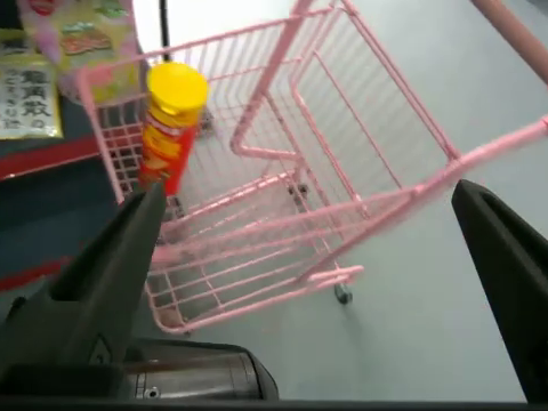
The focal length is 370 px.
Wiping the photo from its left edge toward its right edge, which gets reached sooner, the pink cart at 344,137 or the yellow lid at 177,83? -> the yellow lid
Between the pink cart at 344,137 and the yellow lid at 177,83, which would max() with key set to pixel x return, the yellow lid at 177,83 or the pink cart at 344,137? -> the pink cart
